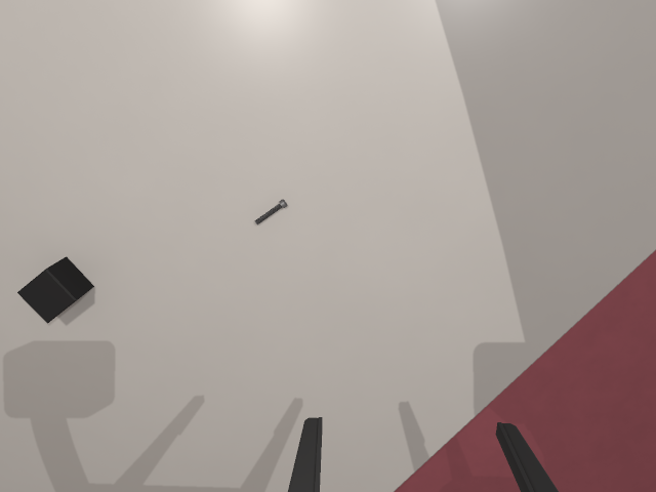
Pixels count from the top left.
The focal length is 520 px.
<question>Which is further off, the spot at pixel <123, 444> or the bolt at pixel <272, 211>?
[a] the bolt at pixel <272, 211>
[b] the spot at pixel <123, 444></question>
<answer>[b] the spot at pixel <123, 444></answer>
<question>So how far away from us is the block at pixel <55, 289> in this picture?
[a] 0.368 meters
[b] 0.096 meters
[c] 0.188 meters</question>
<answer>[a] 0.368 meters</answer>
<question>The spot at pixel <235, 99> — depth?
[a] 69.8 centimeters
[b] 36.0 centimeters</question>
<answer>[b] 36.0 centimeters</answer>
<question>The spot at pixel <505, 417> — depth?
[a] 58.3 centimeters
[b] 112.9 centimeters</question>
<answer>[b] 112.9 centimeters</answer>
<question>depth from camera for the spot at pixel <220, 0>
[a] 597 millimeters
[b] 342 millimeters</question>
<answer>[b] 342 millimeters</answer>
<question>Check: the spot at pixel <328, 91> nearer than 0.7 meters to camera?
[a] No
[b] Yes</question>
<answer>[b] Yes</answer>
